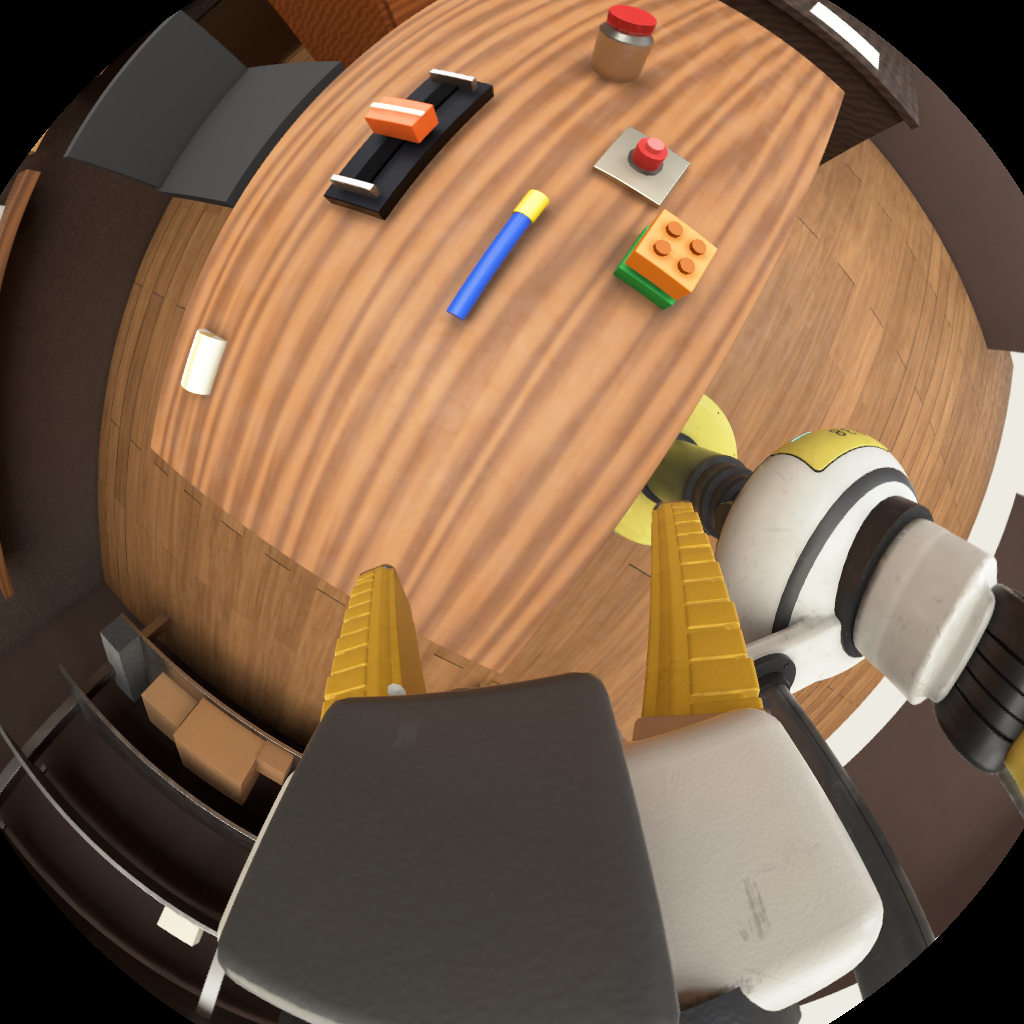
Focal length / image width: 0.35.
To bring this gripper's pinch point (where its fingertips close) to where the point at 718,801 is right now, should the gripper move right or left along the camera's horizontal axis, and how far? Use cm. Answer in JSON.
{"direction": "right", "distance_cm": 1.8}

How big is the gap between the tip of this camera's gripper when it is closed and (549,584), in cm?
29.0

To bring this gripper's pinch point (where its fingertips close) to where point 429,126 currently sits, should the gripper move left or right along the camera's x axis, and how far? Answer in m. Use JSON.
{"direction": "left", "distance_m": 0.098}

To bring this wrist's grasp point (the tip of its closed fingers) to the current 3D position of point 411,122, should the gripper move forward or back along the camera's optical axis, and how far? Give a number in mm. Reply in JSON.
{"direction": "forward", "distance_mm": 42}

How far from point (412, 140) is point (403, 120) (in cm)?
3.3

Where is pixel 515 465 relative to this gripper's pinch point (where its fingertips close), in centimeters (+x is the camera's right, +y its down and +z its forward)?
(-0.2, -7.5, 23.2)

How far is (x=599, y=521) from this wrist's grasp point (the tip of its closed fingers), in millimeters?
270

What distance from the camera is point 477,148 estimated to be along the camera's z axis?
10.79 inches

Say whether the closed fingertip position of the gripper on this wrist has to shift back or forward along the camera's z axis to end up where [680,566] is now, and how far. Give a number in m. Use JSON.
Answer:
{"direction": "back", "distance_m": 0.067}

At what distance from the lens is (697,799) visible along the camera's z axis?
1.17 inches

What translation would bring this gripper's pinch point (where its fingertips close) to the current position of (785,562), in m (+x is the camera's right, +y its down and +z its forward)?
(0.253, 0.025, 0.107)

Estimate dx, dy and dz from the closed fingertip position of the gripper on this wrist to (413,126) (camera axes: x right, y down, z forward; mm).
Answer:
(-109, -426, 46)

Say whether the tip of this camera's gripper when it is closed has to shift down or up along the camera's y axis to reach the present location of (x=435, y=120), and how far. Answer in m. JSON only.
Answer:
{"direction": "up", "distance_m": 0.460}

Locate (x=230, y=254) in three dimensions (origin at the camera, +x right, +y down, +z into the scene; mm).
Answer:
(-391, -358, 304)

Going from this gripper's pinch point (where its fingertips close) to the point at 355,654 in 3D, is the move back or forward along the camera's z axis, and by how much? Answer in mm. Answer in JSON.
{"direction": "back", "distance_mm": 72}

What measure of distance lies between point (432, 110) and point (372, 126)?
7.4 centimetres

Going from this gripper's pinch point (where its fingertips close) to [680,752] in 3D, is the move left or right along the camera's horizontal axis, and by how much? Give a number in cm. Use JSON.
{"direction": "right", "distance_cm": 1.6}

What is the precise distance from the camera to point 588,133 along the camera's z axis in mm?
262

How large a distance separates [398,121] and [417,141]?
0.04m

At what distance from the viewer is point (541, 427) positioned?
386mm
